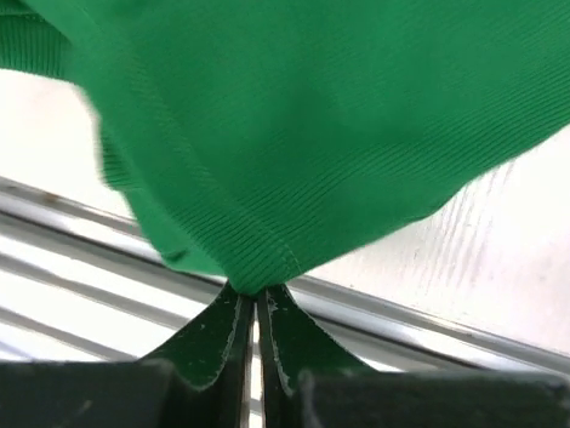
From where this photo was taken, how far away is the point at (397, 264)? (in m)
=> 0.209 meters
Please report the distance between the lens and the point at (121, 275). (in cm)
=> 23.1 centimeters
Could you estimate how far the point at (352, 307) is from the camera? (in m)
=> 0.218 meters
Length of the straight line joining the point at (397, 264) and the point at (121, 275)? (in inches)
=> 5.2 inches
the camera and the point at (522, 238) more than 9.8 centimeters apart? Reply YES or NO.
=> YES
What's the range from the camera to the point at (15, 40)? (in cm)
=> 15.4 centimeters
